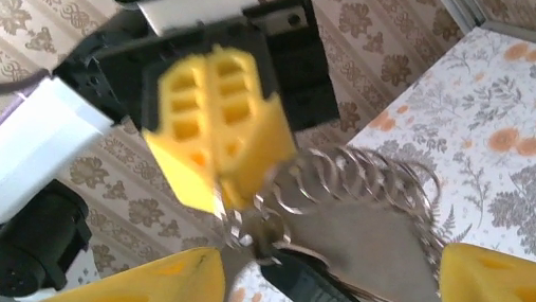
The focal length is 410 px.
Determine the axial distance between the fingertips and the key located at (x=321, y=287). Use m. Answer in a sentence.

Counting only the direction the gripper points, the key located at (x=321, y=287) is ahead of the jaw tips by 0.028 m.

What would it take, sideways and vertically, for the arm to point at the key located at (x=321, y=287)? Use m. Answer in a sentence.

Centering the claw on the key located at (x=321, y=287) means moving it 0.003 m left and 0.039 m down.

